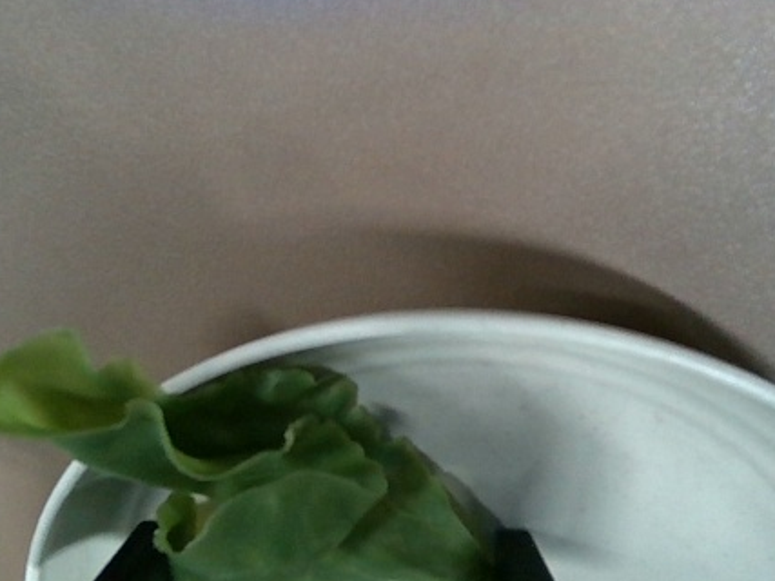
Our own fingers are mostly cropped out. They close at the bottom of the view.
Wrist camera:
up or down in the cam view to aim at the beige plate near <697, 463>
up
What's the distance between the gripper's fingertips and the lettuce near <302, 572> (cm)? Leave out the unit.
4.0
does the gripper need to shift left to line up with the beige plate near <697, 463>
no
